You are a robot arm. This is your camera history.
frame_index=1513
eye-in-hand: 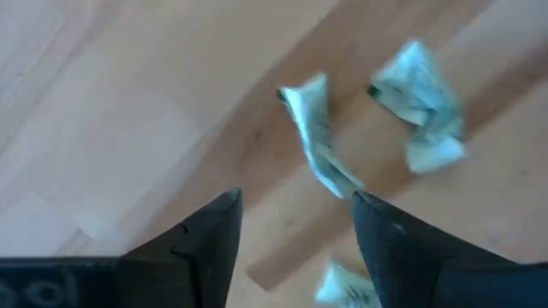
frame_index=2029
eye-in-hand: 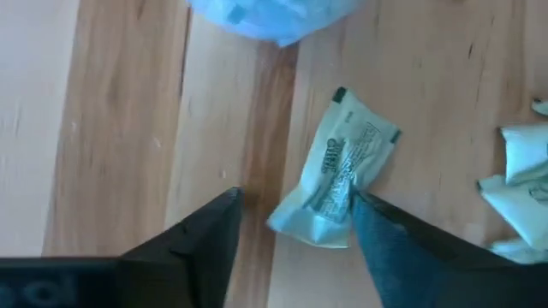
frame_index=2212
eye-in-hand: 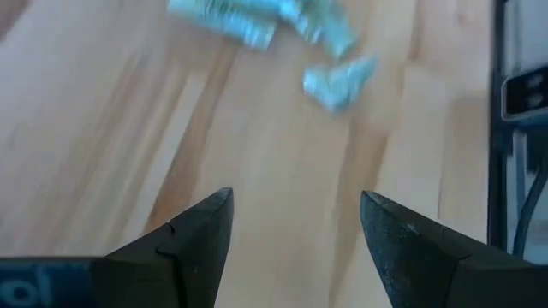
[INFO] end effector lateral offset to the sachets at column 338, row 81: 2.8cm right
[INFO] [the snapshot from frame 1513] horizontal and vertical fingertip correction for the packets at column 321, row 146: 1.0cm right / 1.9cm up
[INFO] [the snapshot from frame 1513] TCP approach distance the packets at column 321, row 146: 1.9cm
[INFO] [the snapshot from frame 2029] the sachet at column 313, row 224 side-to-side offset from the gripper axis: 0.4cm right
